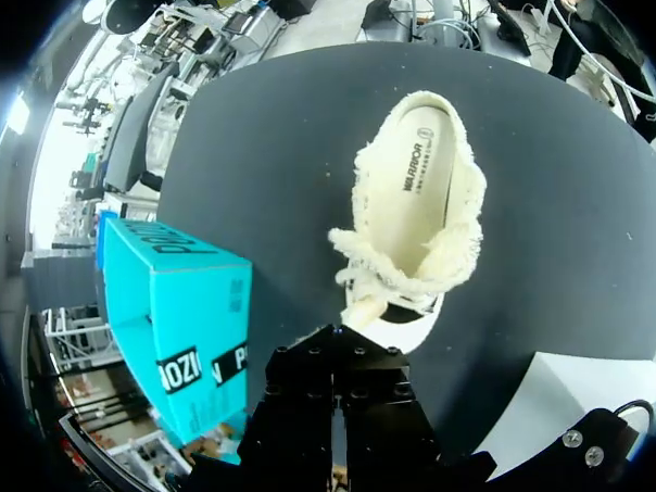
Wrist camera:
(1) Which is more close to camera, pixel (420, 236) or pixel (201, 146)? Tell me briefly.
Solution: Of pixel (420, 236) and pixel (201, 146), the lower depth value goes to pixel (420, 236).
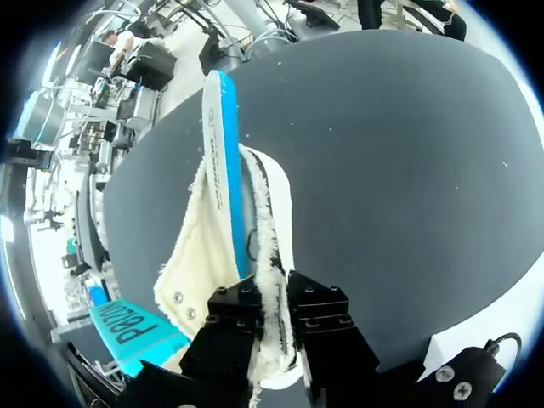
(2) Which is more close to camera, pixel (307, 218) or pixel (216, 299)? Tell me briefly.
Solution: Of pixel (307, 218) and pixel (216, 299), the lower depth value goes to pixel (216, 299).
